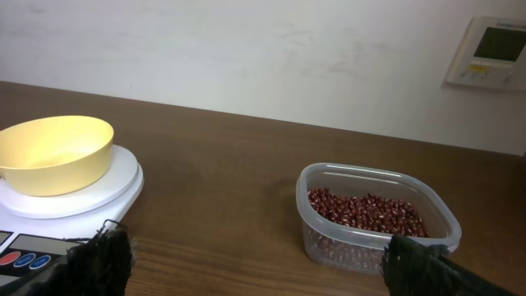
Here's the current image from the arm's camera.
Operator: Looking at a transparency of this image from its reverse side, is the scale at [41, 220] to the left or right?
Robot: right
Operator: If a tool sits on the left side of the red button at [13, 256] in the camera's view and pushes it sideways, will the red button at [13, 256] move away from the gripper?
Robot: no
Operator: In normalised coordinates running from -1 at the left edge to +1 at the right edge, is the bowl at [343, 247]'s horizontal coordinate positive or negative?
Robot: positive
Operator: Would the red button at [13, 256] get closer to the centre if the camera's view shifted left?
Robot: yes
